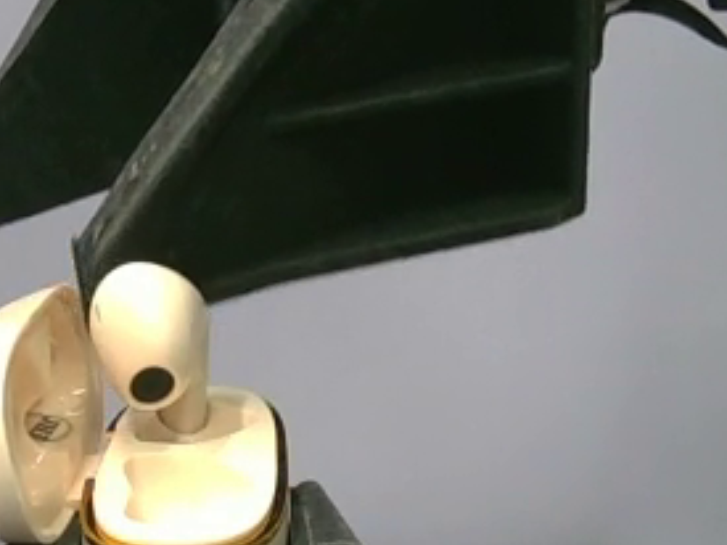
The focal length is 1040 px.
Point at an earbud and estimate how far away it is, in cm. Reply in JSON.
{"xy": [146, 318], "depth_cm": 12.4}
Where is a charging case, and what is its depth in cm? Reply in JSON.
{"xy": [183, 517], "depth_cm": 10.9}
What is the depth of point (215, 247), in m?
0.152
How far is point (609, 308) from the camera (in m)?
0.718
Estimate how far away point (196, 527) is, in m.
0.107
